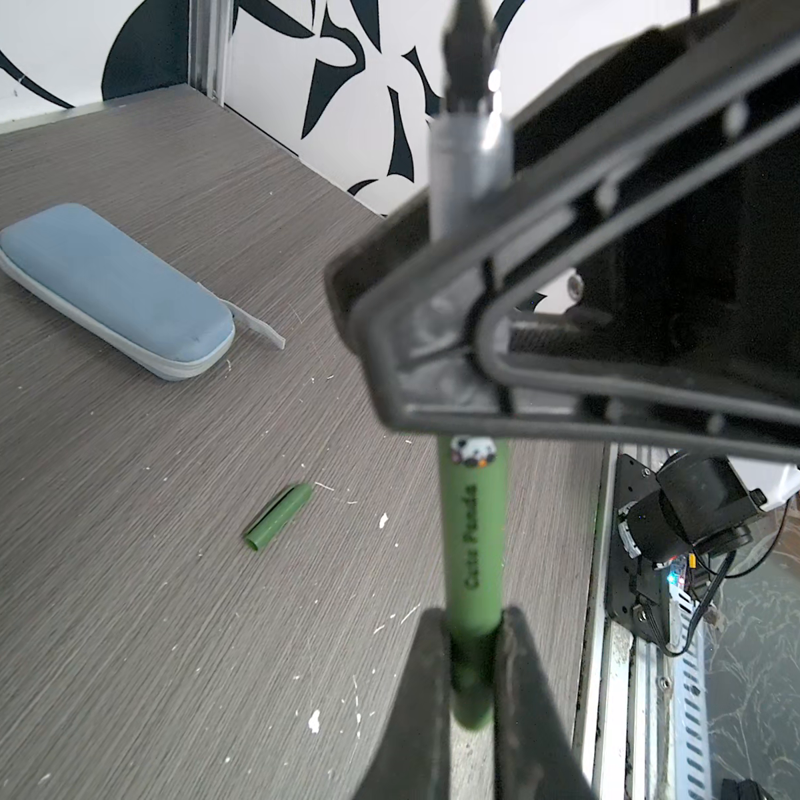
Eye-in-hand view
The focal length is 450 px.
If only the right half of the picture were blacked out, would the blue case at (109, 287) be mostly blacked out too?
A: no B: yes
A: no
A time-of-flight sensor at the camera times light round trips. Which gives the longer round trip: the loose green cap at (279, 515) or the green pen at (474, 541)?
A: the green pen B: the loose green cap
B: the loose green cap
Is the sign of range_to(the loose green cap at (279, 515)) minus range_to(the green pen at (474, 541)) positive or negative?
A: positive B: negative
A: positive
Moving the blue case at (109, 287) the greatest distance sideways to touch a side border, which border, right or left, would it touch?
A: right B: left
A: right
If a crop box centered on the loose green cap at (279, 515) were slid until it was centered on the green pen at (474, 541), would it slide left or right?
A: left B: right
B: right
